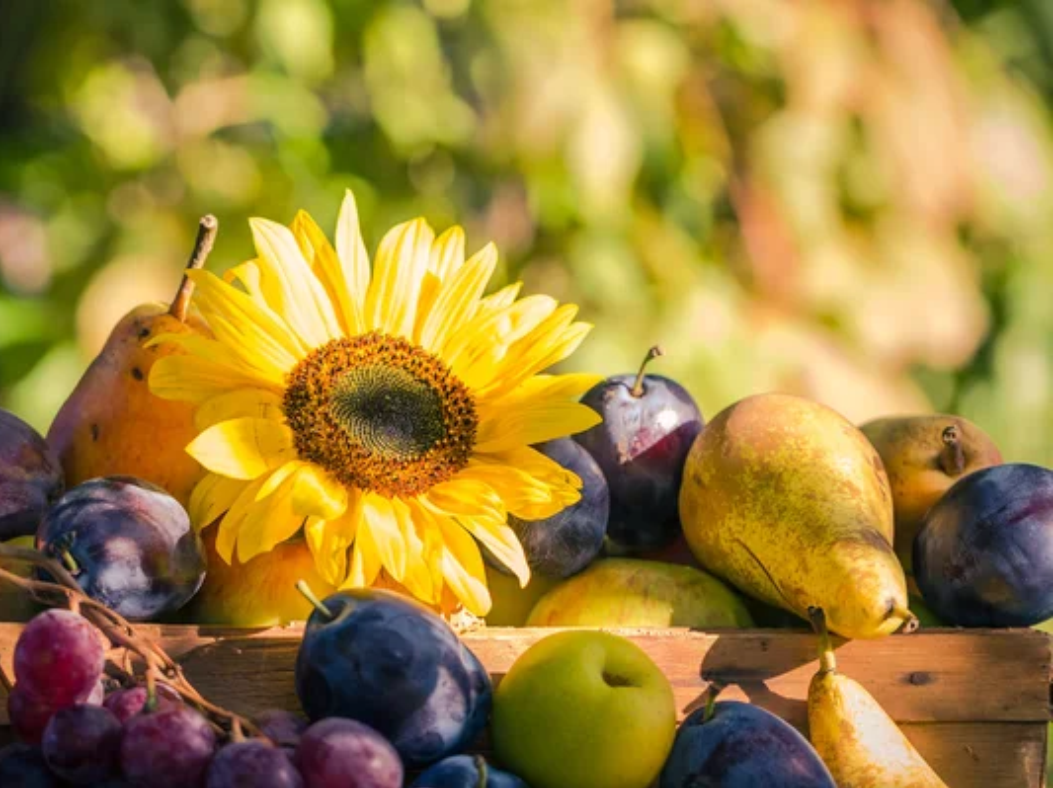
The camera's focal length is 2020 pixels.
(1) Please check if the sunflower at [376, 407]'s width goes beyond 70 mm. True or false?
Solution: True.
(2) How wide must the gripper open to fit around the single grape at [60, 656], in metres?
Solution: 0.022 m.
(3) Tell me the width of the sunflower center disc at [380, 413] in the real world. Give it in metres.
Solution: 0.053 m.
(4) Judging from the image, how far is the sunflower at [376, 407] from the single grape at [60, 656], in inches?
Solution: 4.9 in.
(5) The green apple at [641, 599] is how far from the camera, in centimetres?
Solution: 58.1 cm.
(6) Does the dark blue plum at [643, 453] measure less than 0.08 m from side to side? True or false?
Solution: True.
